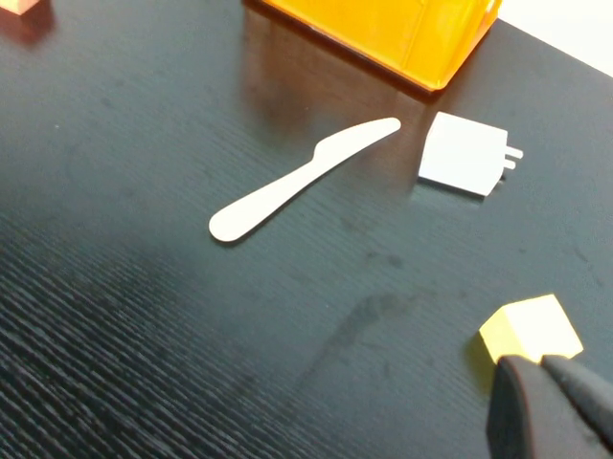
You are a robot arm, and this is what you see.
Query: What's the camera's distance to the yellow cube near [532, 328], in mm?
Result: 328 mm.
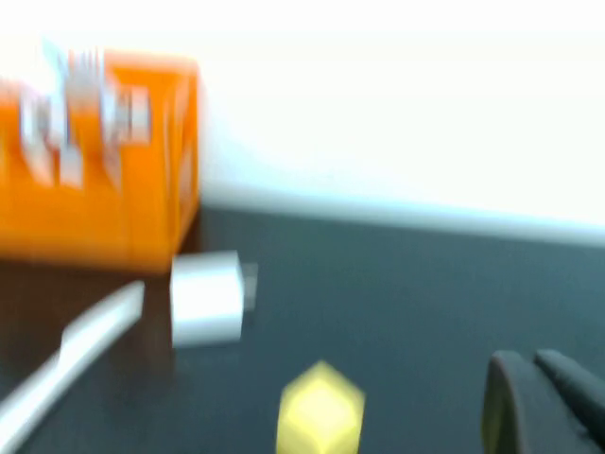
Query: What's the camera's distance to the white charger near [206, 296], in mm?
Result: 430 mm.
